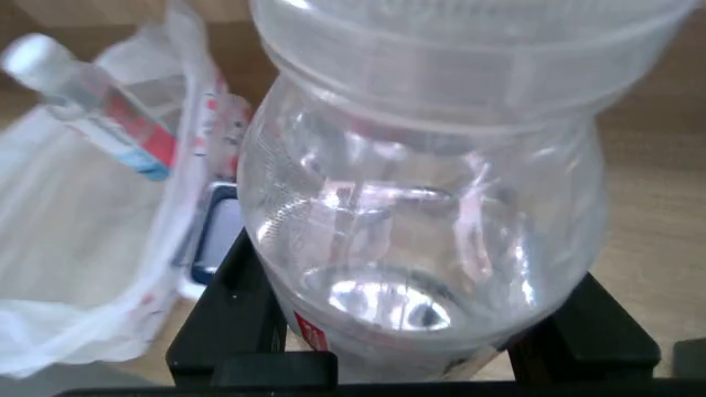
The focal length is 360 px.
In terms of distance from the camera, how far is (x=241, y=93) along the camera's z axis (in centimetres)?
45.1

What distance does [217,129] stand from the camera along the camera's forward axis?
1.185 feet

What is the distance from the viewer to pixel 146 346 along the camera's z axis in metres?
0.326

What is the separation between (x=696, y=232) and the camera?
0.947 ft

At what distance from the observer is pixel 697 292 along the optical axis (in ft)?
0.893

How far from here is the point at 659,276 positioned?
0.283 meters

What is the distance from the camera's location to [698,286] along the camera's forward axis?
274 millimetres

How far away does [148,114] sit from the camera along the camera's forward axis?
1.138 feet
